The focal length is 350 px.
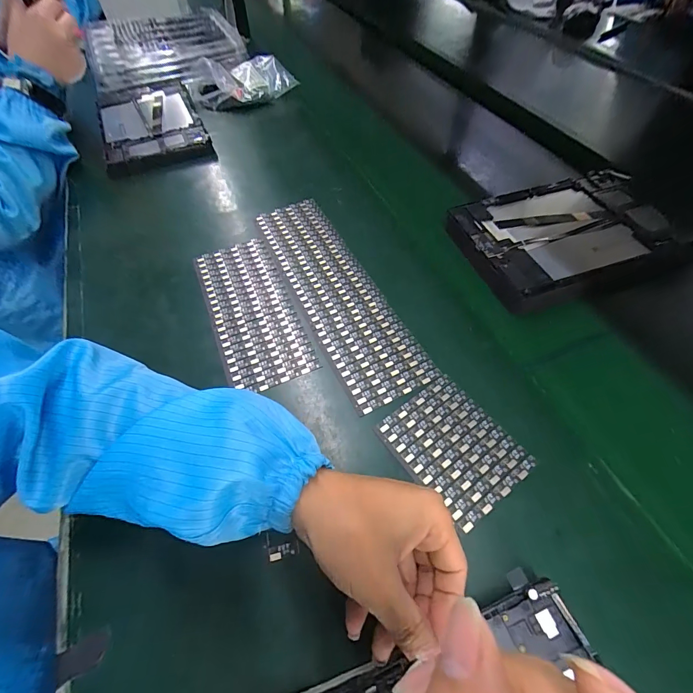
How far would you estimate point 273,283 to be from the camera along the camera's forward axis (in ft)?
1.23

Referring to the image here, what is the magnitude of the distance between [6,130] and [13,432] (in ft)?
1.48

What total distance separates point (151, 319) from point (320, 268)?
0.18 meters

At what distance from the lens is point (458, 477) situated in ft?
0.87

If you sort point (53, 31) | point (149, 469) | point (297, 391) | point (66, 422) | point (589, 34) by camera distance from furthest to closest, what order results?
point (589, 34)
point (53, 31)
point (297, 391)
point (66, 422)
point (149, 469)

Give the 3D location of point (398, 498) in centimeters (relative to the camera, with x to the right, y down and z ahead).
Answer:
(3.0, 8.6, 19.9)

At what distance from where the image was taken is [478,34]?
40.83 inches

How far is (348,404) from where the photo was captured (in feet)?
0.99

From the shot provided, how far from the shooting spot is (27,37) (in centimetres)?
49.6

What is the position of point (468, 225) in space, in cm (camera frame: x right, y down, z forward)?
(13.7, -13.7, 39.4)

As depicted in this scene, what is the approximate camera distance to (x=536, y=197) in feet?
1.44

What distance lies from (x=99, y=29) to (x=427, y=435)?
3.164 ft

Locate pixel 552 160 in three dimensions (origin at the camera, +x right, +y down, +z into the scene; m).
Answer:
(0.502, -0.453, 0.852)

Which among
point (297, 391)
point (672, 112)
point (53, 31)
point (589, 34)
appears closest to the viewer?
point (297, 391)

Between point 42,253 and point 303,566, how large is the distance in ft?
1.99

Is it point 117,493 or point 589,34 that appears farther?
point 589,34

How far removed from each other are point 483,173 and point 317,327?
0.83 m

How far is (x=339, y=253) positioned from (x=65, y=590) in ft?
1.20

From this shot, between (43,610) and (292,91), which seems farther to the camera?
(292,91)

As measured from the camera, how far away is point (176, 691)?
20.6 centimetres

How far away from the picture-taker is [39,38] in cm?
48.6

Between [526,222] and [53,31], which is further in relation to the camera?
[53,31]

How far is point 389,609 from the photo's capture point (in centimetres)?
17.3
